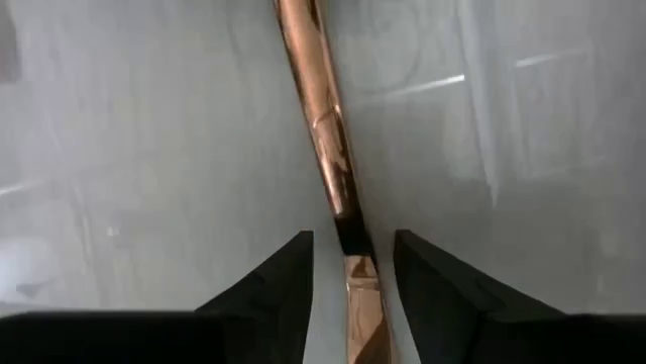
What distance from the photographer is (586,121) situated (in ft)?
0.280

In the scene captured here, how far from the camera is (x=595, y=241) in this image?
0.293 ft

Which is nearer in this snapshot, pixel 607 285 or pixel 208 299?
pixel 607 285

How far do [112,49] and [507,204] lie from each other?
133 mm

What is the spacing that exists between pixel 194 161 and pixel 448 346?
9.1cm

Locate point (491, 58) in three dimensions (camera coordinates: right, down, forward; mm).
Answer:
(45, -34, 87)

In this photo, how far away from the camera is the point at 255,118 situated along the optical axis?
4.03 inches

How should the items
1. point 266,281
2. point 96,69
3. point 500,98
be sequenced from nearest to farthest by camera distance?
point 266,281
point 500,98
point 96,69

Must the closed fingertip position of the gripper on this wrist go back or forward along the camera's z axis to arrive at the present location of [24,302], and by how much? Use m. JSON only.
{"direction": "forward", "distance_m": 0.023}

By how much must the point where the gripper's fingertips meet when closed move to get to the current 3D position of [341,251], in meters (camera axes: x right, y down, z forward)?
(-0.005, 0.003, -0.005)

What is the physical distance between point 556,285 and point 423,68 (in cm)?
7.3

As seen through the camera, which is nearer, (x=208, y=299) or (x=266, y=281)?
(x=266, y=281)

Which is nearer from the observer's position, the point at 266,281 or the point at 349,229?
the point at 266,281

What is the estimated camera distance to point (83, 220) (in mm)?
121

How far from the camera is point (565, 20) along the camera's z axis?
0.272 ft

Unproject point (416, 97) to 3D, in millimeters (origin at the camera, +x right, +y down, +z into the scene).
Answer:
(26, -24, 93)

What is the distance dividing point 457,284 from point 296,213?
5.3 cm

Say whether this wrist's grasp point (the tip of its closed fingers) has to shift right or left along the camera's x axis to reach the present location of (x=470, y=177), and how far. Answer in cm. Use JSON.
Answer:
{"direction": "right", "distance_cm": 3.2}

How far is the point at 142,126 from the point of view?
11.0 cm

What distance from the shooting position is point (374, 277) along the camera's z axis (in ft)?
0.340

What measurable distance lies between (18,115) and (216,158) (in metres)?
0.079

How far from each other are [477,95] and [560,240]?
0.047 m

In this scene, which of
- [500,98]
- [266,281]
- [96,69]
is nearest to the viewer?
[266,281]

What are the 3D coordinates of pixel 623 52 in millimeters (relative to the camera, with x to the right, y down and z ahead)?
(76, -33, 82)

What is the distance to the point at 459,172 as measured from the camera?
3.68 inches

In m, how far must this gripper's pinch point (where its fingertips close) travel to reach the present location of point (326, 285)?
0.018

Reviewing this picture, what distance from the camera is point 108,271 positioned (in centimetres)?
12.2
